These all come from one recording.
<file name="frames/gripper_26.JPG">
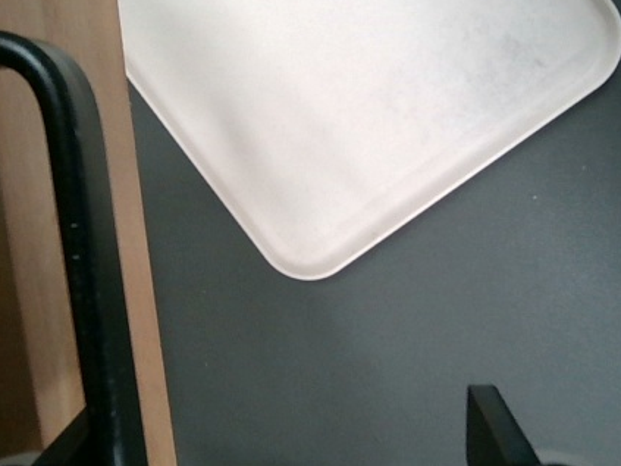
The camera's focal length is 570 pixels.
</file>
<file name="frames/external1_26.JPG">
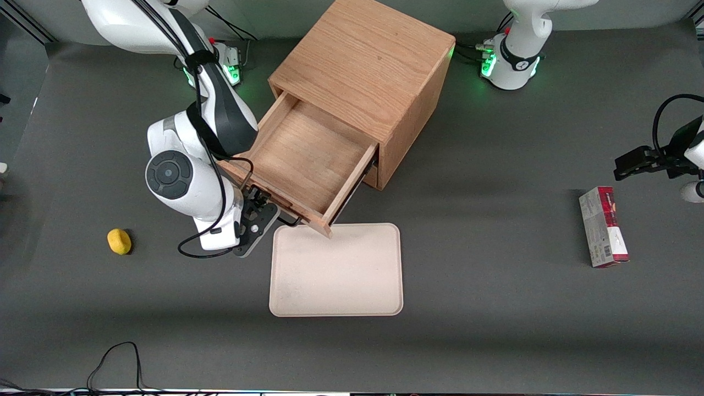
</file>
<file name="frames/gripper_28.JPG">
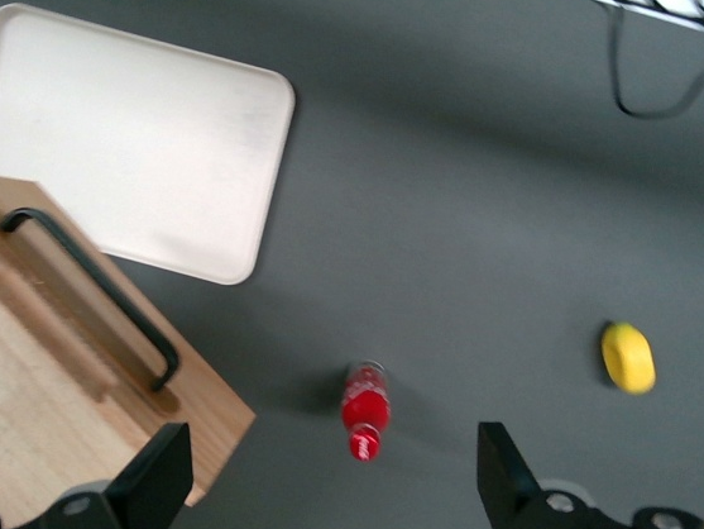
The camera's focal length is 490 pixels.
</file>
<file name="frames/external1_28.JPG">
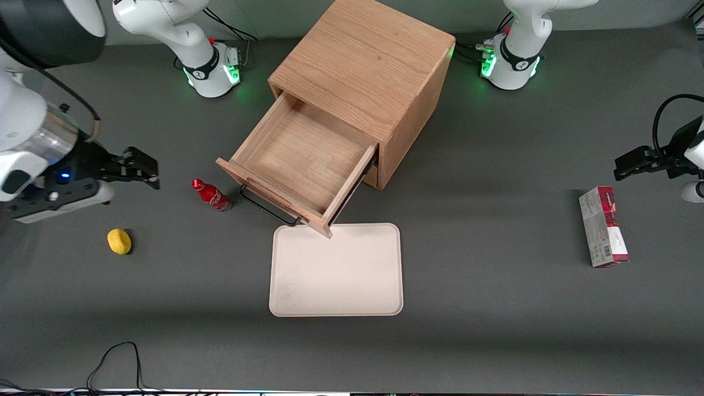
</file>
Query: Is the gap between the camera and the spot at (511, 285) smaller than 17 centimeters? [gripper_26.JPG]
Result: Nope
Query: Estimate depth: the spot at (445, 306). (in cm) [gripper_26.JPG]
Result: About 39.0 centimeters
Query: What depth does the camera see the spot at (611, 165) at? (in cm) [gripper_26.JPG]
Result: About 35.6 centimeters
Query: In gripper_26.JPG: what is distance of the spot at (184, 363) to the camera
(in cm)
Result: About 42.3 centimeters
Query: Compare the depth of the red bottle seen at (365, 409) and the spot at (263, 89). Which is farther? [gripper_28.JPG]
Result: The spot at (263, 89)
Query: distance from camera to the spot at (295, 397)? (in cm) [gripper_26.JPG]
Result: About 41.8 centimeters
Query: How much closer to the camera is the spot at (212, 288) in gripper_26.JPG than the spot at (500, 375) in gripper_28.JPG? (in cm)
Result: 22.4 centimeters
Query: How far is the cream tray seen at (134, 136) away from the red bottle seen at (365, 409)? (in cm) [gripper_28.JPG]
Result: About 43.6 centimeters
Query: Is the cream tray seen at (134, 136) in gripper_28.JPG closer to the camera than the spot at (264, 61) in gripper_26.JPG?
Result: Nope
